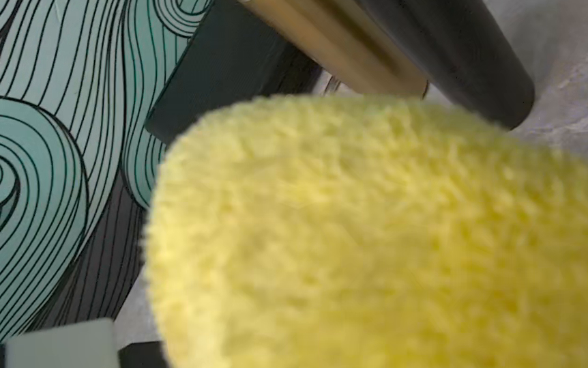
Is the point at (7, 325) in front of the point at (569, 99), as seen from the camera? Write 1 for yes and 0 for no.
0
How far off is the point at (301, 13) from whoever took this picture?
34.5 cm
From where the camera sits, does the point at (481, 43) lie nearer than the point at (83, 120)? Write 1 for yes and 0 for no.
1
How far away from the viewer does the point at (183, 40) sit?
69.2 cm
What's the depth of the point at (75, 298) in this frame?
72.4 cm
